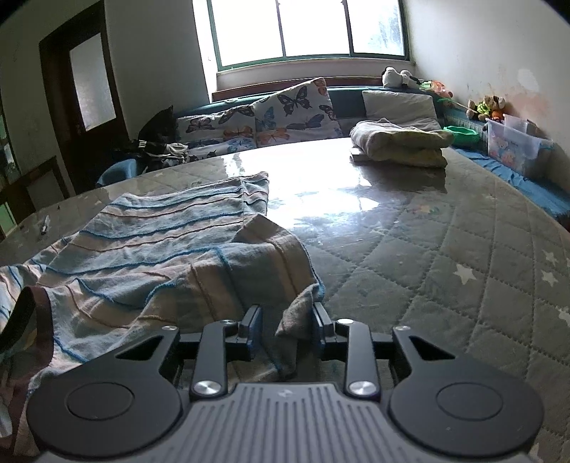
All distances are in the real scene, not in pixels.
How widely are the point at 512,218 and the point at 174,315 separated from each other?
371 millimetres

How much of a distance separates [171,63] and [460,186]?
2189 mm

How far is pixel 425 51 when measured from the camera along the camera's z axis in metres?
1.817

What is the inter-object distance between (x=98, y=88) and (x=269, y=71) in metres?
1.775

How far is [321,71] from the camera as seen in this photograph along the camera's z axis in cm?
218.6

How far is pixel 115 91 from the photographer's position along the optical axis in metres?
1.616

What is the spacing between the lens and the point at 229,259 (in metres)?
0.175

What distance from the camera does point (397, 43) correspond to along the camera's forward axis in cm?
207.1

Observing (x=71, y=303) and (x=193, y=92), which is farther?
(x=193, y=92)

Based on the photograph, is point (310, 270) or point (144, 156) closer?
point (310, 270)

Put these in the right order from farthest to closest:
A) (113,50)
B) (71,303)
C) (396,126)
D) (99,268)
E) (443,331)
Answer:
(113,50), (396,126), (99,268), (71,303), (443,331)

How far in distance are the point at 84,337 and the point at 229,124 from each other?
1.802 metres

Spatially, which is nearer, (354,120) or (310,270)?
(310,270)

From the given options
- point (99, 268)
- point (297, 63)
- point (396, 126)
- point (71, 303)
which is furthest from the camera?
point (297, 63)

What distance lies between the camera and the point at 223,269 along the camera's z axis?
172 mm

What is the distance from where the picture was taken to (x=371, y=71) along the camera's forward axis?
2173 mm

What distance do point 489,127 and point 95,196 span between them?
6.356 ft

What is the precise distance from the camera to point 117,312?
18.9 cm

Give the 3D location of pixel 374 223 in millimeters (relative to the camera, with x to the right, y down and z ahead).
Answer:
(91, -25, 258)

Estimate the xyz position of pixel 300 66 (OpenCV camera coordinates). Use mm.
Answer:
(156, -1775, 2161)

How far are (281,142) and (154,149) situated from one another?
0.850 m

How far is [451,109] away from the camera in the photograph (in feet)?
5.348

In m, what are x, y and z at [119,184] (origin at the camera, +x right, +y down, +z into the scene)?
(-0.393, -0.151, 0.529)
